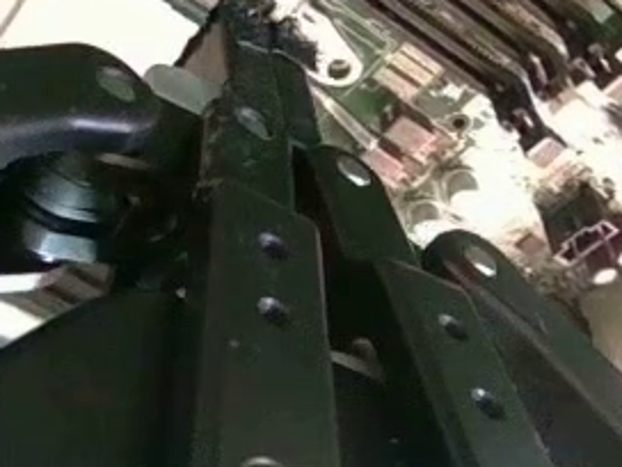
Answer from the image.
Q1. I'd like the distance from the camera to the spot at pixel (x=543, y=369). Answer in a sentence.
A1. The camera is 10.9 cm from the spot at pixel (x=543, y=369).

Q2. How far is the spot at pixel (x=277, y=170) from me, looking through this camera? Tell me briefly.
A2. Maybe 11.4 cm.

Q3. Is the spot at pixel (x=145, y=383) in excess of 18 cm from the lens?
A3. No.

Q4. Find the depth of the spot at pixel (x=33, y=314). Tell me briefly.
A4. Depth: 25.9 cm.

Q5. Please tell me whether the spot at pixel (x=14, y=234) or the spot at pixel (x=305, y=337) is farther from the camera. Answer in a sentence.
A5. The spot at pixel (x=14, y=234) lies farther out.

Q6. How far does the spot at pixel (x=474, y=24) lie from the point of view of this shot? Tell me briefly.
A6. Somewhere near 19.2 cm.

